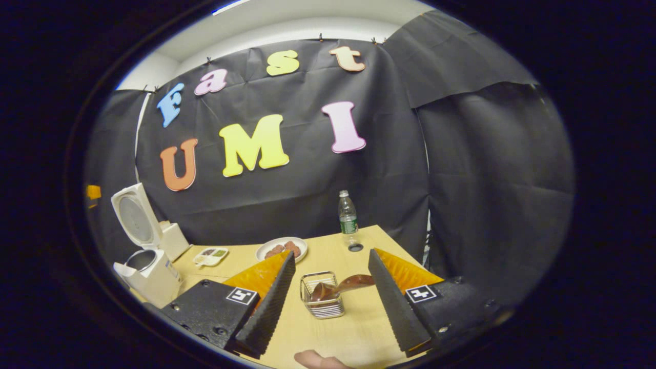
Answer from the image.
From where the camera sits, does the surface at (343, 224) lie nearer than the surface at (259, 269)? Return a boolean.
False
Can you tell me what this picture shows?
A fisheye view of two gripper jaws over a light wooden table with a wire basket, a plate of food, a bottle and a white appliance, in front of black cloth with colorful letters spelling "Fast UMI".
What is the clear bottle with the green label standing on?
The wooden table
depth of the surface at (381, 115)
Give it in m.
About 0.746 metres
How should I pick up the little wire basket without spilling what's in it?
Grip it gently by its sides, keep it level and lift it slowly.
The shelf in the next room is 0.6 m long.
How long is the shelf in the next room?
The shelf in the next room is 0.6 m long.
